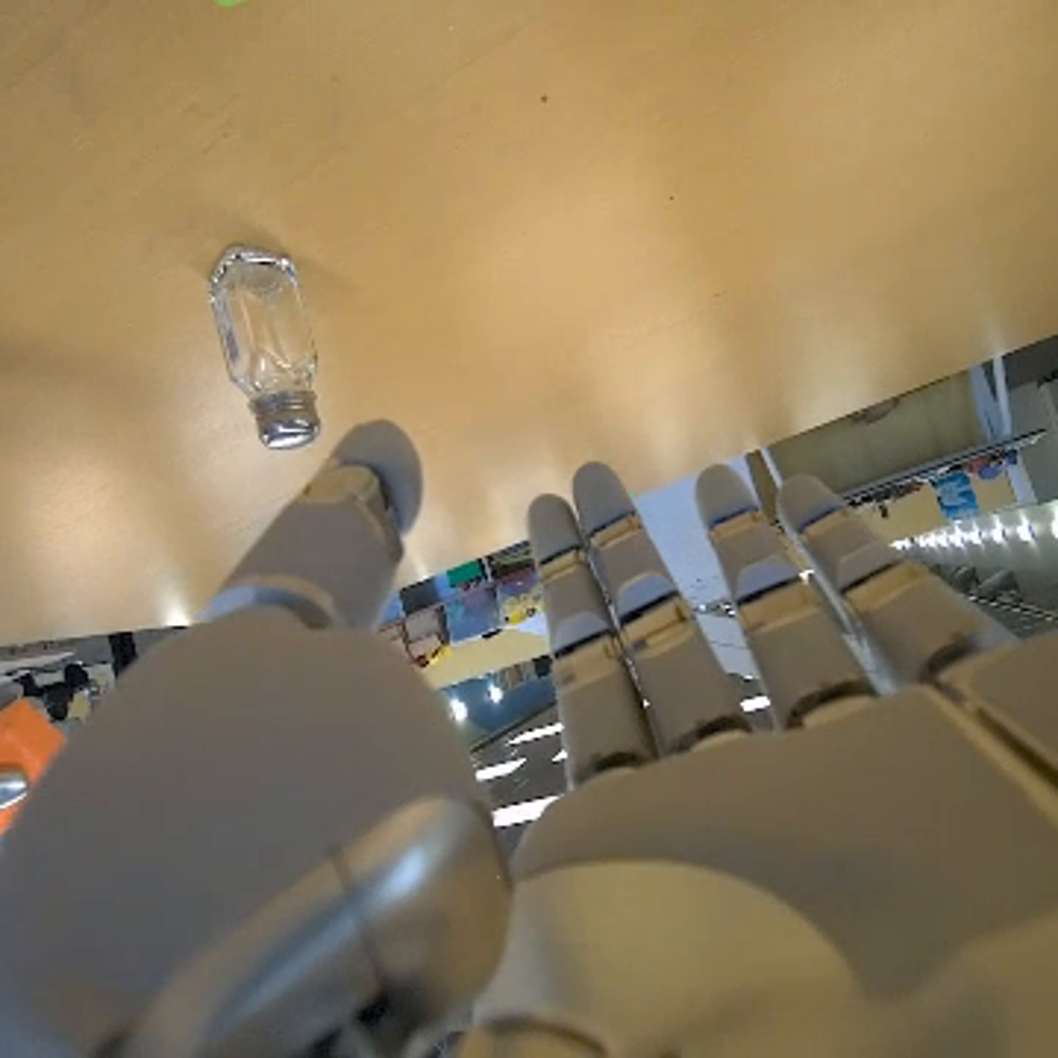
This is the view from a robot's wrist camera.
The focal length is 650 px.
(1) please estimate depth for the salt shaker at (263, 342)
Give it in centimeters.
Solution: about 35.6 centimeters
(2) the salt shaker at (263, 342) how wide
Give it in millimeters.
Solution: about 48 millimeters
